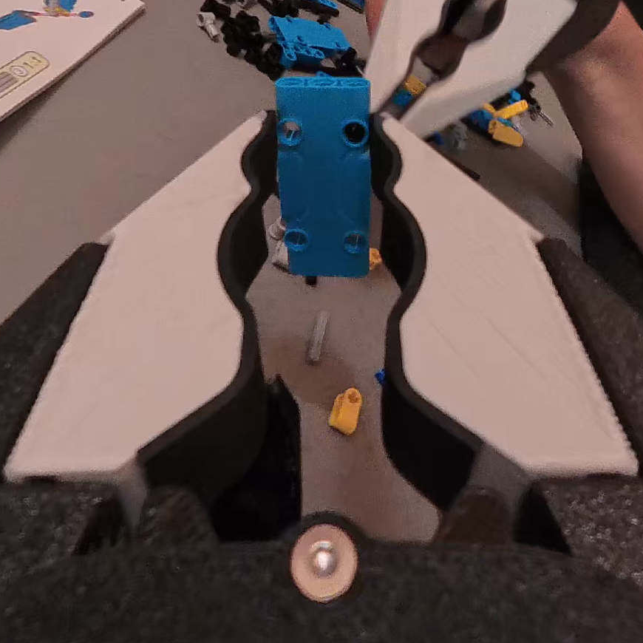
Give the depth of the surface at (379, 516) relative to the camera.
9.2 inches
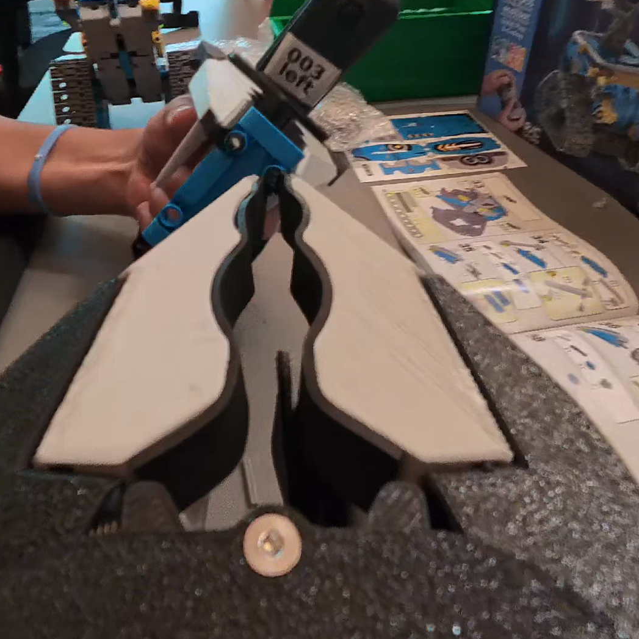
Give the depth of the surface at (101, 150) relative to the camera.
12.8 inches
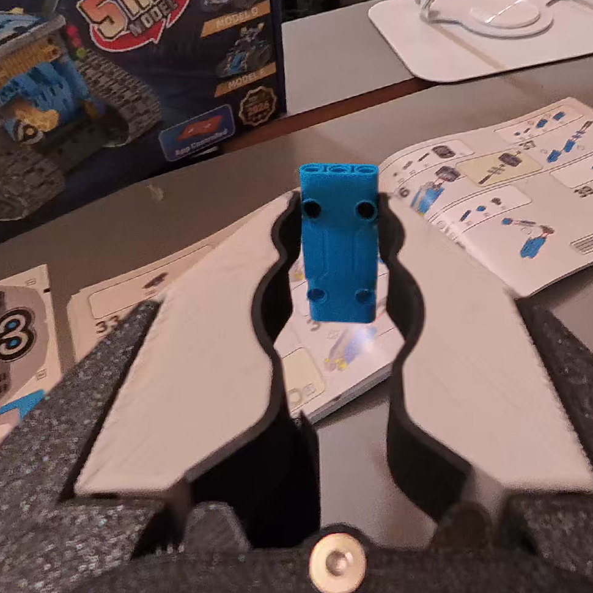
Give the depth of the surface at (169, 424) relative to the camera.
2.9 inches
